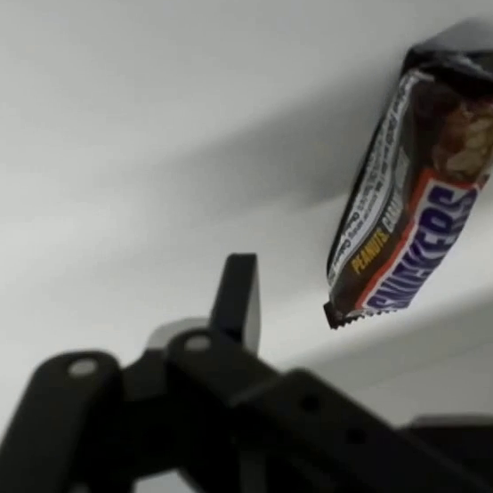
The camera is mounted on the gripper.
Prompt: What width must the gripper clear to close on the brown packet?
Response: about 1.4 inches

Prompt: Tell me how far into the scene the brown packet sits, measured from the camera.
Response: about 7.0 inches

